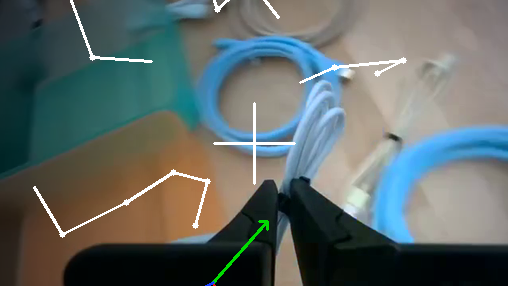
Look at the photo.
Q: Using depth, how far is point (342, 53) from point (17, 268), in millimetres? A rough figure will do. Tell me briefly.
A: The distance is about 421 mm.
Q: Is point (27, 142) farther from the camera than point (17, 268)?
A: Yes
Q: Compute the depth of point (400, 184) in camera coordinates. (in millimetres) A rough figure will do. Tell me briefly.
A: Approximately 209 mm.
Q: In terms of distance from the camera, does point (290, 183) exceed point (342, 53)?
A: No
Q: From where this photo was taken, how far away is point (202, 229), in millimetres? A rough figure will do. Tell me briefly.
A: It's roughly 248 mm from the lens.
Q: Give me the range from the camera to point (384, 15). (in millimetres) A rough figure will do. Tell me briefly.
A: Close to 281 mm.
